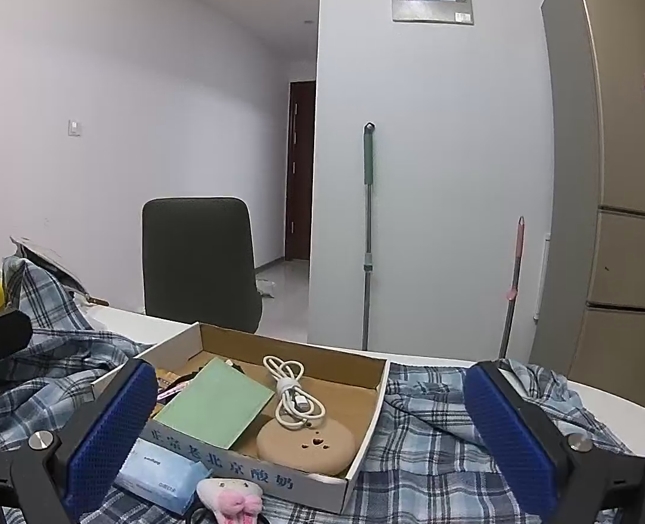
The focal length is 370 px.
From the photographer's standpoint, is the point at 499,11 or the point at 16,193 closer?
the point at 499,11

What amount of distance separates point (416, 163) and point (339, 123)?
0.344 metres

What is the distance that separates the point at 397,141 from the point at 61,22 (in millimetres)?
1820

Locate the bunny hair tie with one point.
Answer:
(233,505)

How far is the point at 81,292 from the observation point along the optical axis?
1.897ft

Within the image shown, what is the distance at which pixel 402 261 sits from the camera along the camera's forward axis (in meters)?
1.407

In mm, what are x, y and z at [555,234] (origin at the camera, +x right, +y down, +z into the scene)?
(831, -94, 1113)

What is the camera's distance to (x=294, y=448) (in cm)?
26.7

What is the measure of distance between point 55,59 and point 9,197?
2.464ft

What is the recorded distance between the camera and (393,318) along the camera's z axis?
1.456 meters

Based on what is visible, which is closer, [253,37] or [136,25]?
[136,25]

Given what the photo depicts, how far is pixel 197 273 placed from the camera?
1120mm

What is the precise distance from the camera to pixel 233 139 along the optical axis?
10.252 feet

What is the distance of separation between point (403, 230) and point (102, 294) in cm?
173.6

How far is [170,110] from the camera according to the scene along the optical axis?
2.272 metres

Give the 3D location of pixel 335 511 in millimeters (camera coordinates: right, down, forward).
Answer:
(11, 177, 217)

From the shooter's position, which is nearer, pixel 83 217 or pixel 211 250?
pixel 211 250

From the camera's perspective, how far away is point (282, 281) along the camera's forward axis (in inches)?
145.40
